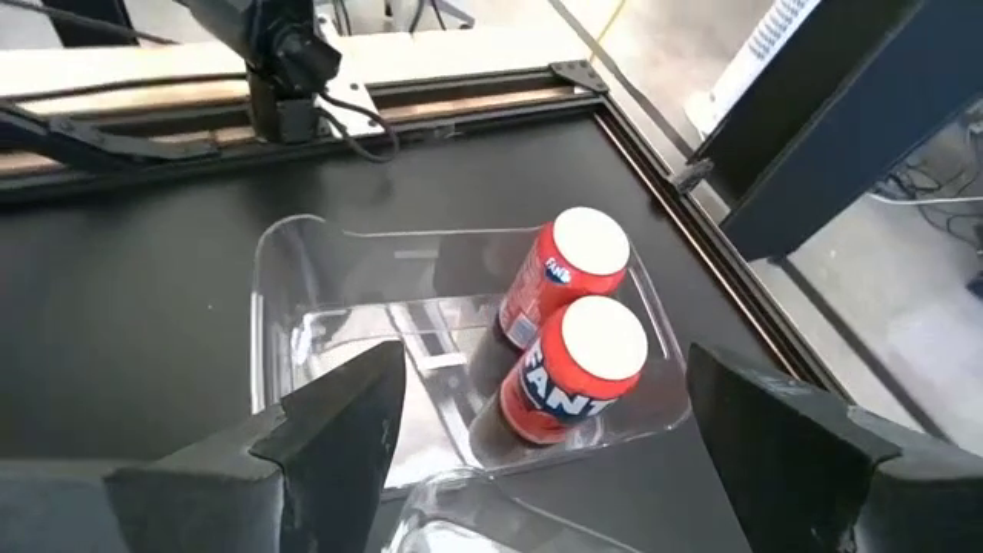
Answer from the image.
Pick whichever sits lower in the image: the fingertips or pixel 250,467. Pixel 250,467
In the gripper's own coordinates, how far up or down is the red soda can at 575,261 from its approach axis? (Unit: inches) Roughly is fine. 2 inches down
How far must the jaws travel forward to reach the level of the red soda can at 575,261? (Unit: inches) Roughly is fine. Approx. 8 inches
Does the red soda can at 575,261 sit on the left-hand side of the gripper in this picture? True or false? False
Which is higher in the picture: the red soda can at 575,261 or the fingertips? The red soda can at 575,261
